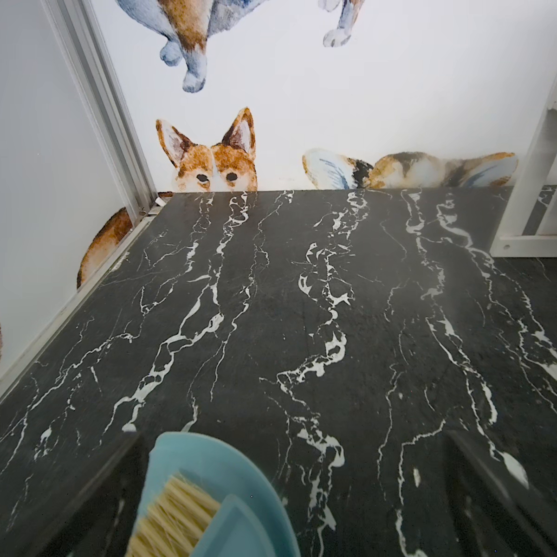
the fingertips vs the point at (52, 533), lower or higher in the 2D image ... Higher
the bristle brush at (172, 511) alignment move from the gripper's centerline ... Left: 6.3 centimeters; down: 8.9 centimeters
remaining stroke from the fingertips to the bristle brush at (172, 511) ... 2.9 centimeters
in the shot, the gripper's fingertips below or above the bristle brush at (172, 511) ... Above
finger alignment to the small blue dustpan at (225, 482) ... Left: 3.7 centimeters; down: 8.1 centimeters
